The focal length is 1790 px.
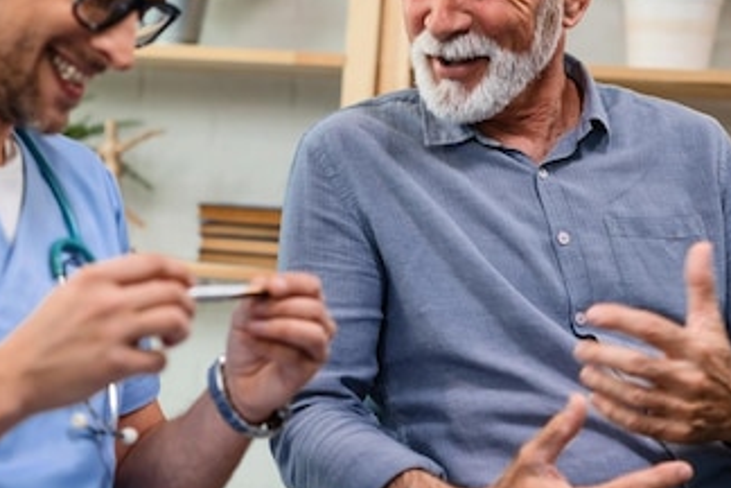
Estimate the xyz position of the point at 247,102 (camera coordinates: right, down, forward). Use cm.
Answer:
(-28, -33, 424)

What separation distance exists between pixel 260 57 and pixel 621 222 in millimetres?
1877

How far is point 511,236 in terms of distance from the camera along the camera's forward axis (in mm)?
2107

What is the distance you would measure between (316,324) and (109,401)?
19 cm

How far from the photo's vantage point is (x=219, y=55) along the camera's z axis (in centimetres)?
391

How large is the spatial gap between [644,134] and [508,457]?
49 cm

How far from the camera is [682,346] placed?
6.28ft

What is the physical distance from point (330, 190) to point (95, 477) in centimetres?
70

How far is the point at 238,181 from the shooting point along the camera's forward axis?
423 cm

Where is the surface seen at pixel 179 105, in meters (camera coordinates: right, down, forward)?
(-0.44, -0.33, 4.26)

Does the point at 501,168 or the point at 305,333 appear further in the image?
the point at 501,168

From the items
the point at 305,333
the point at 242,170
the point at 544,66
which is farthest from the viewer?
the point at 242,170

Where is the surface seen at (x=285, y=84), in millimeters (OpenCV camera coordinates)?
(-189, -376, 4238)

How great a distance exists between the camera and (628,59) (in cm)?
381

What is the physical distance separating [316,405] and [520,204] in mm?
365

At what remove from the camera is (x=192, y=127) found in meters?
4.25

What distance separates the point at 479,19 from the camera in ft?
7.28

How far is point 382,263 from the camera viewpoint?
2089mm

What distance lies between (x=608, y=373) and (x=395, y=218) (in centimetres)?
32

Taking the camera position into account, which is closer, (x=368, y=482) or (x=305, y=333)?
(x=305, y=333)

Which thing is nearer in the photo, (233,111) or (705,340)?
(705,340)

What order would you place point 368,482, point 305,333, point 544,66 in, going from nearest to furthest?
1. point 305,333
2. point 368,482
3. point 544,66

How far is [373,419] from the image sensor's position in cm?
201
